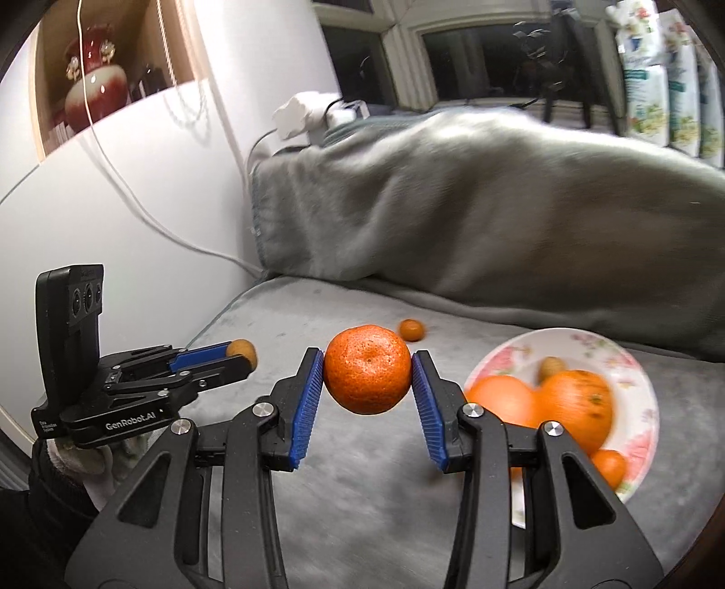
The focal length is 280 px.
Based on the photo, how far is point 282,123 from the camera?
0.35 metres

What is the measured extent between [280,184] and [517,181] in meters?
0.32

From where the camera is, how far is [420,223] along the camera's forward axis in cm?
27.3

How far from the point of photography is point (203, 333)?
1.327 feet

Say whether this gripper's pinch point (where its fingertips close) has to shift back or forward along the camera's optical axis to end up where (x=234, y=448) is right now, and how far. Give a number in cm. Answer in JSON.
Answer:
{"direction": "back", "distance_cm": 7.2}

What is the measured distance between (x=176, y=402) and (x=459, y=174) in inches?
10.76

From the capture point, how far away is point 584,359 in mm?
190

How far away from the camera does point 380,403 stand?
0.349 ft

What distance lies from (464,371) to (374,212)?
0.19m

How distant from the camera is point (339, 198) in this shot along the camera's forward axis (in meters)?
0.31

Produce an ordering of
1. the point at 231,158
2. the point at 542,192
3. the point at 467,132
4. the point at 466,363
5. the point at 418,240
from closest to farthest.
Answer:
the point at 542,192, the point at 467,132, the point at 466,363, the point at 418,240, the point at 231,158

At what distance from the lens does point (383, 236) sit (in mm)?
301

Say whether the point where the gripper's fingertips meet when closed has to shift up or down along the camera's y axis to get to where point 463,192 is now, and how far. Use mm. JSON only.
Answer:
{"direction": "up", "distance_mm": 123}

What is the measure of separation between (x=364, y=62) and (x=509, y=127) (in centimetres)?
81.3

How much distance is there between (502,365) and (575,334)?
0.267 feet

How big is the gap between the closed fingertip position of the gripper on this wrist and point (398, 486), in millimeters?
131

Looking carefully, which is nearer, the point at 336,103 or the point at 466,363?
the point at 466,363

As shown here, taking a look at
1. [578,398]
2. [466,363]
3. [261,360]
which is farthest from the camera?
[261,360]

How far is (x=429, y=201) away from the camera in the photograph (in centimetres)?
25.3

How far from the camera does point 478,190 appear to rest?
22.8 cm

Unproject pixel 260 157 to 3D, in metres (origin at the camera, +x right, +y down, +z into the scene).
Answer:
(-0.186, -0.230, 0.438)

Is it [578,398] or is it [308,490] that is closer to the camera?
[578,398]

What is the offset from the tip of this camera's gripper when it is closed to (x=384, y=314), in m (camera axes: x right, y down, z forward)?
(0.023, -0.002, 0.212)

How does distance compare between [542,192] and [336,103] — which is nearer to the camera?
[542,192]

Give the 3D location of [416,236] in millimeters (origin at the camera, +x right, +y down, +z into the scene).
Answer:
(54, -52, 288)

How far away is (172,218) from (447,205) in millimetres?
386

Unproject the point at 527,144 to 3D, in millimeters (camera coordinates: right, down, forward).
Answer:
(131, -114, 176)
